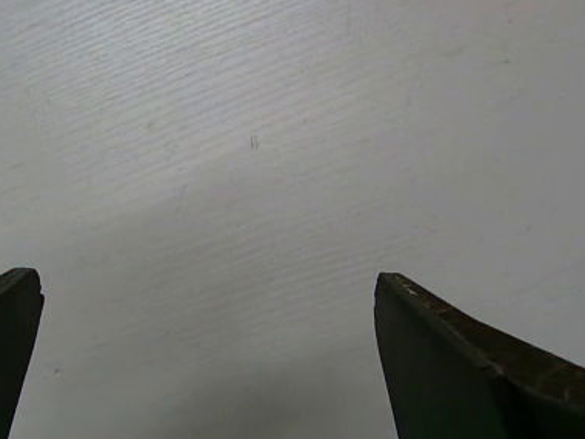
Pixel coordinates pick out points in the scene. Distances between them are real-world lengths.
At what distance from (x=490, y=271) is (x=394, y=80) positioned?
10.1 centimetres

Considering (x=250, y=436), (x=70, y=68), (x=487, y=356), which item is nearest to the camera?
(x=487, y=356)

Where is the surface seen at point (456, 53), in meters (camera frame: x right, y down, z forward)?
(0.075, -0.077, 0.289)

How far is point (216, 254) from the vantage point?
28.2 cm

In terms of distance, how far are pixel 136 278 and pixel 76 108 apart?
0.274 feet

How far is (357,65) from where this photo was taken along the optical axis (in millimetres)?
284

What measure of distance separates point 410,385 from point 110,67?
8.22 inches

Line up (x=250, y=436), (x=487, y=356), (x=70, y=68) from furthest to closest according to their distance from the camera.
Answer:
(x=250, y=436)
(x=70, y=68)
(x=487, y=356)

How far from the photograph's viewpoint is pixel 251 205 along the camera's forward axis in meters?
0.282

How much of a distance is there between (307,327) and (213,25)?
147 millimetres

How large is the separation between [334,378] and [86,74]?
0.604 feet

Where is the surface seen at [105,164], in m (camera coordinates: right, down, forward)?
(-0.087, -0.026, 0.273)

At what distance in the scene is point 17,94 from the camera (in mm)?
267

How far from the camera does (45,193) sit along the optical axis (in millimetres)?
271

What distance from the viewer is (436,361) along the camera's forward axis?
4.29 inches

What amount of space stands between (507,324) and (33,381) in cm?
22.8

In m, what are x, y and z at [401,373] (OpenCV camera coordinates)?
(0.023, 0.033, 0.132)

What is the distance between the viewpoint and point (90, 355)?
27.8cm

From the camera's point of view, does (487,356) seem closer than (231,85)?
Yes

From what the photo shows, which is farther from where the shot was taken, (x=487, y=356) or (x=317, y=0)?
(x=317, y=0)

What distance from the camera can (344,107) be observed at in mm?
285

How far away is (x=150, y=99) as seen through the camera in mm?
274
